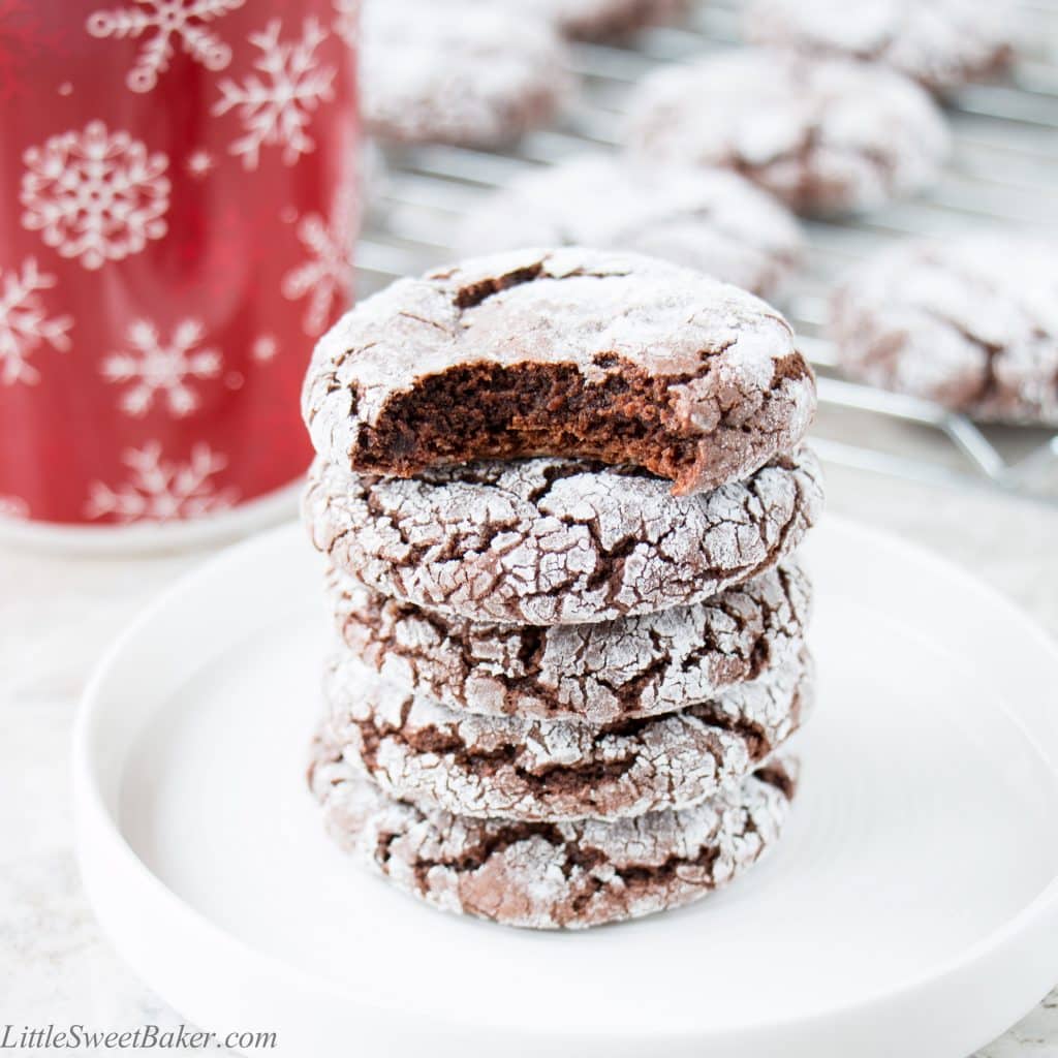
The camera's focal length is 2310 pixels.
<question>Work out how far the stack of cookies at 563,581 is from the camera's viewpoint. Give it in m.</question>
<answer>Maybe 0.260 metres.</answer>
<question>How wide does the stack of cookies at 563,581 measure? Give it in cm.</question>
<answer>Looks like 5.6 centimetres.</answer>
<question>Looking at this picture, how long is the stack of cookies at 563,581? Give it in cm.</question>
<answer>Around 8.0 centimetres, longest side.</answer>
